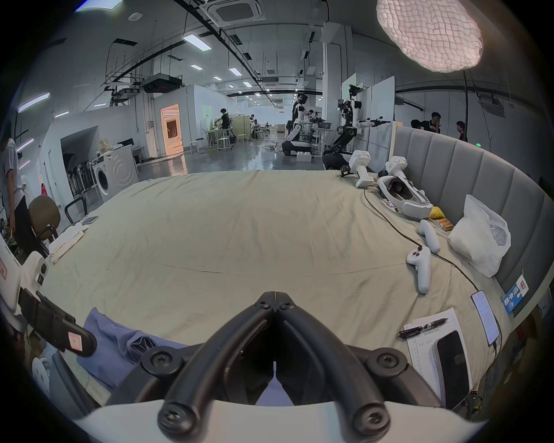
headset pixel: (402, 195)
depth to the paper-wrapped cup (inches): Not visible
